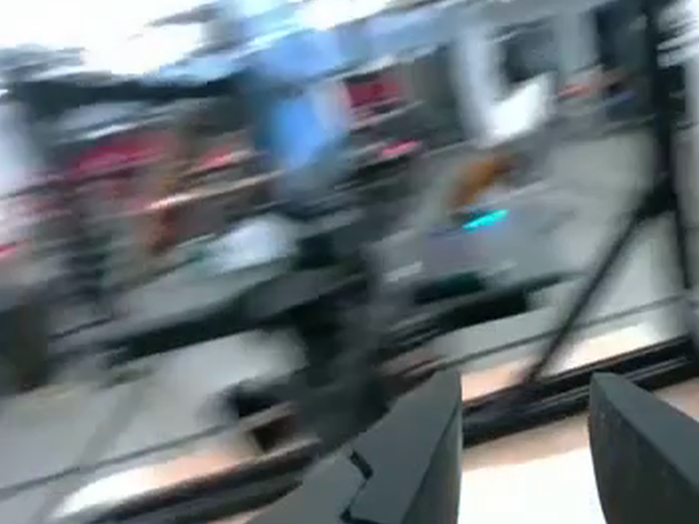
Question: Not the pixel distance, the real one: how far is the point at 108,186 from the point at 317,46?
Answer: The distance separating the point at 108,186 and the point at 317,46 is roughly 113.8 centimeters.

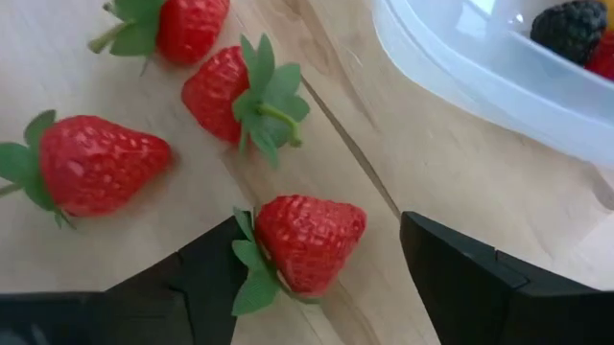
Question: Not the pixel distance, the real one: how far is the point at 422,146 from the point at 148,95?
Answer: The distance separating the point at 422,146 and the point at 148,95 is roughly 10.9 centimeters.

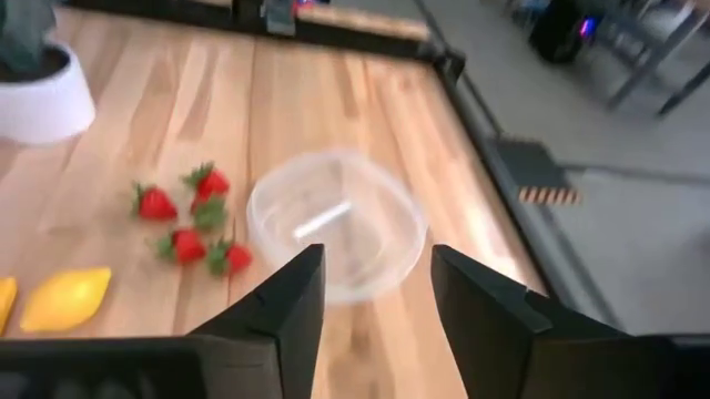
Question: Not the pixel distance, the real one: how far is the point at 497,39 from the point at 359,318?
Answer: The distance separating the point at 497,39 and the point at 359,318 is roughly 340.5 centimeters.

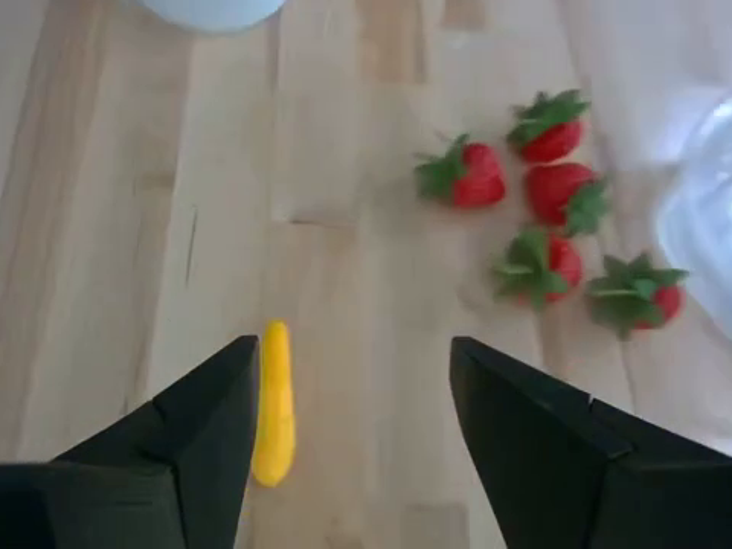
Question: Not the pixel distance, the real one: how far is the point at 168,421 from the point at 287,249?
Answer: The distance separating the point at 168,421 and the point at 287,249 is roughly 17.0 centimeters.

